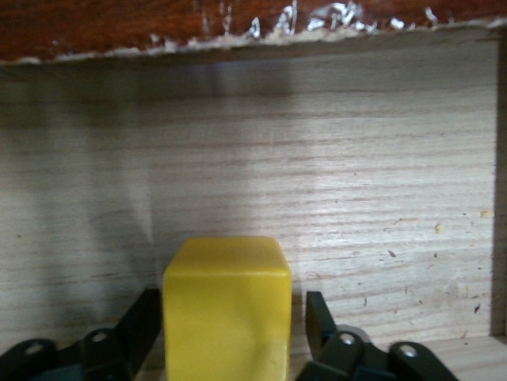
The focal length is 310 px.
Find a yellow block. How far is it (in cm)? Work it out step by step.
Pixel: (226, 294)
Edge pixels: (163, 309), (291, 309)
Size in pixels = 291 - 163 = 128 px
True size ≈ 4.8 cm
Distance = focal length * true size / size in pixels = 310 * 4.8 / 128 = 11.6 cm
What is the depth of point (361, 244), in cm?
16.6
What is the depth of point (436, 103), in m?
0.159
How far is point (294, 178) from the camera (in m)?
0.160
